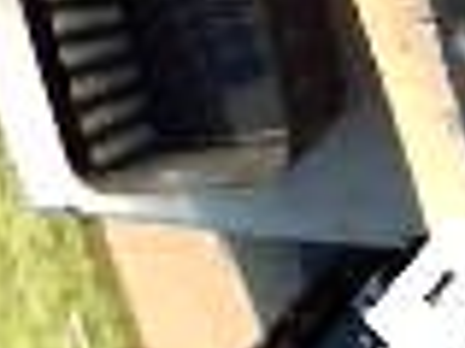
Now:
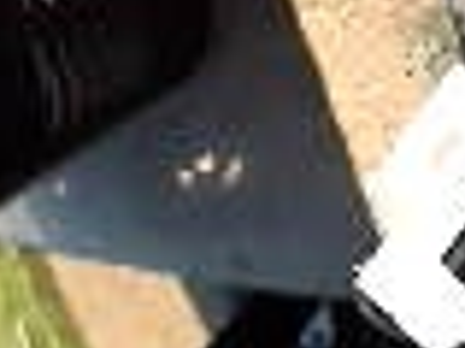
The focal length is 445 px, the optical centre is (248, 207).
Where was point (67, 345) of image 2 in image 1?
[119, 333]
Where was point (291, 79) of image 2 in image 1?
[382, 133]
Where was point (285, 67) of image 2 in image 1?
[380, 127]
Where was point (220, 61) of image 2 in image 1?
[346, 121]
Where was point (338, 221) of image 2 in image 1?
[399, 203]
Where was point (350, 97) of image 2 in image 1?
[410, 143]
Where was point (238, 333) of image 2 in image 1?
[325, 280]
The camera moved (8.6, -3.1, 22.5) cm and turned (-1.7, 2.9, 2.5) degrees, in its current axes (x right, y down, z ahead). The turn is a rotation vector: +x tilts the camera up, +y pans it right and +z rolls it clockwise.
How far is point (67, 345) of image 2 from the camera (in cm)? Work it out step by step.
Same point in image 1: (119, 333)
Lens distortion: too large to triangulate
Depth ≈ 177.7 cm
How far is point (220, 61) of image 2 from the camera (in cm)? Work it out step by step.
Same point in image 1: (346, 121)
Lens distortion: small
With the camera's turn undone = (346, 121) rotated by (1.7, -2.9, -2.5) degrees = (319, 104)
Disparity in x = 319 - 220 = 99 px
Pixels from centre = 319 - 248 = 71 px
Depth = (focal length * move right - pixels from centre * move ahead) / disparity = (445 * 8.6 - 71 * 22.5) / 99 = (3827 - 1597.5) / 99 = 2229.5 / 99 = 22.5 cm
